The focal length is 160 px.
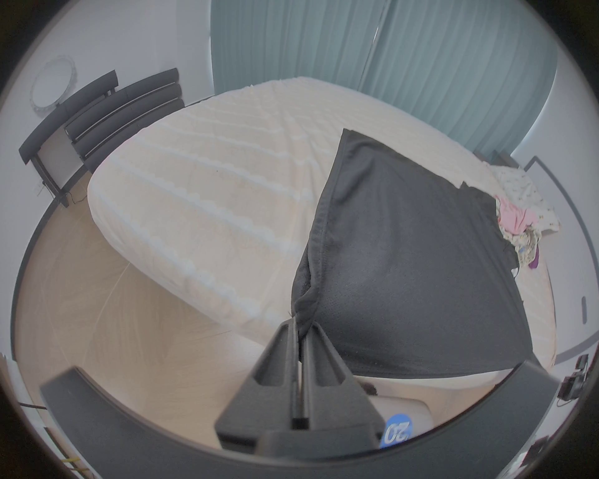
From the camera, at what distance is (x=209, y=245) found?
0.17m

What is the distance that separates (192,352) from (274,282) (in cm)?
52.9

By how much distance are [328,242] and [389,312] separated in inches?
3.92

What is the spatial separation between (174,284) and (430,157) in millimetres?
740

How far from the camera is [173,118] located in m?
0.32

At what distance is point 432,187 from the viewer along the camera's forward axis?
286mm

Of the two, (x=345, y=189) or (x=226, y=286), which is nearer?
(x=226, y=286)

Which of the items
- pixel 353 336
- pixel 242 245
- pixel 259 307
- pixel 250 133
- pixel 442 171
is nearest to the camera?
pixel 353 336

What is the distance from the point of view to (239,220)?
18.9 cm

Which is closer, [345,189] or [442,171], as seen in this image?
[345,189]

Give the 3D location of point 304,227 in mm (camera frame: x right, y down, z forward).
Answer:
(6, -15, 195)

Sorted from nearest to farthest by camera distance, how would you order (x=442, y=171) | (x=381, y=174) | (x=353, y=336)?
(x=353, y=336), (x=381, y=174), (x=442, y=171)

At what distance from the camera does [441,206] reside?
256 mm

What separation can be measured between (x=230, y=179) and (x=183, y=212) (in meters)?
0.08

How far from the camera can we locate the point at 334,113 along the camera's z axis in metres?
0.45

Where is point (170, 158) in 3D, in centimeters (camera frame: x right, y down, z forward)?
(-24.1, -15.3, 23.5)

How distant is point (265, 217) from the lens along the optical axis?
0.20m

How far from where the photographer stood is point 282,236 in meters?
0.19

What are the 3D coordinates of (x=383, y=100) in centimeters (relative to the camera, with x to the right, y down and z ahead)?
(75.3, -123.9, 105.7)

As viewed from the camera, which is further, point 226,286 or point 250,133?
point 250,133

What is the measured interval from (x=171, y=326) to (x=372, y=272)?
0.65m

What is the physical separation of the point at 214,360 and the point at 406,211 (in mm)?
649

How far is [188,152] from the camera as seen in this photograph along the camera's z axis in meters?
0.25
